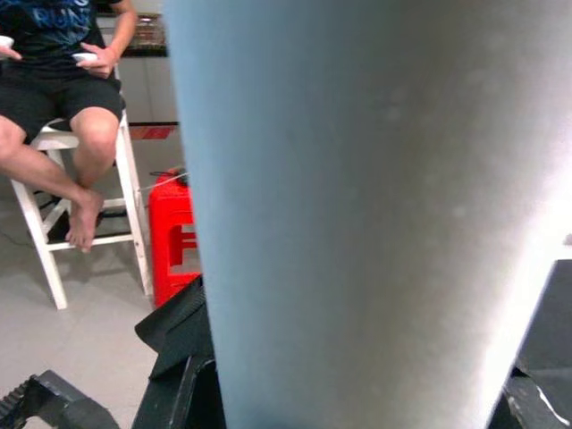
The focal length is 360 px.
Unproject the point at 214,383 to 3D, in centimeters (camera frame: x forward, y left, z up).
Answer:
(6.5, 1.3, -3.1)

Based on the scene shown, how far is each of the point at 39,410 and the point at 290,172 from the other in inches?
8.16

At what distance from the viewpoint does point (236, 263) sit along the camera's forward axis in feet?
0.166

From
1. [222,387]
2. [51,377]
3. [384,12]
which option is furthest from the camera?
[51,377]

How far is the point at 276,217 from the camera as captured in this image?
0.045 metres

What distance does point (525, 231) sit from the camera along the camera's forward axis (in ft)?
0.144

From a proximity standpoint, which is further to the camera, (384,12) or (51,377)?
(51,377)

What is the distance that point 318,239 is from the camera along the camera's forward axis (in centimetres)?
4.5

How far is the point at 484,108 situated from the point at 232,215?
3.2 cm

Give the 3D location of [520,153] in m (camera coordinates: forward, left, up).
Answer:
(0.039, -0.026, 0.007)

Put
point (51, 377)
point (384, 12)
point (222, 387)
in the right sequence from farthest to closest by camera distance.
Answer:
point (51, 377) > point (222, 387) > point (384, 12)

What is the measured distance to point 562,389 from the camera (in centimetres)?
28.5

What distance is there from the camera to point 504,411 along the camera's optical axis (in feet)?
0.202

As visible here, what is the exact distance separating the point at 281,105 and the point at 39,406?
0.210 metres

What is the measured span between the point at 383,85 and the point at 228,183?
22mm

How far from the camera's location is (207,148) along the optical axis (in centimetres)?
4.5

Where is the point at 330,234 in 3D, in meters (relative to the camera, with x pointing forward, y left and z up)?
(0.044, -0.006, -0.003)

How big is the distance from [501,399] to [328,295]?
1.63 inches

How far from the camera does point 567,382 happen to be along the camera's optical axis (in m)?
0.291

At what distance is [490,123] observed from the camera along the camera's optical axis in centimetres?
3.8

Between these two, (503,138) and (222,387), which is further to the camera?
(222,387)
